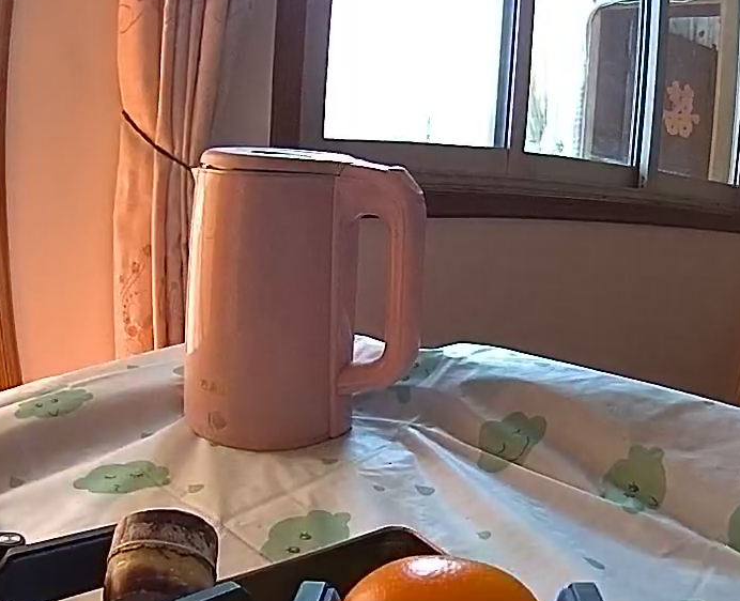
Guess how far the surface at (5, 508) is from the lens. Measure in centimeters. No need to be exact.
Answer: 38
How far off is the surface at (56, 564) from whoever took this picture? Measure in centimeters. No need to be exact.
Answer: 16
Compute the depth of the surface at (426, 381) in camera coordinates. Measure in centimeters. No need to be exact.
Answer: 52
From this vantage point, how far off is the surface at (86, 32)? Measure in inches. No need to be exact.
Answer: 38
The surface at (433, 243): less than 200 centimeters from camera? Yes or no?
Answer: yes
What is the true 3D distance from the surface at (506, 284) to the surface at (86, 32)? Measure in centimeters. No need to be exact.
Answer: 107
